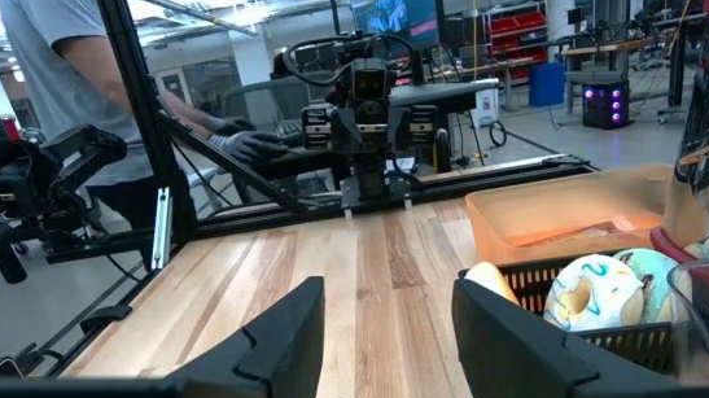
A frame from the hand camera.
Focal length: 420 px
Operator question: is the black basket near [639, 344] to the gripper's left in this view?
Answer: No
Determine if the end effector, advanced 20 centimetres along its pointing direction, would still be short of the black basket near [639, 344].
Answer: No
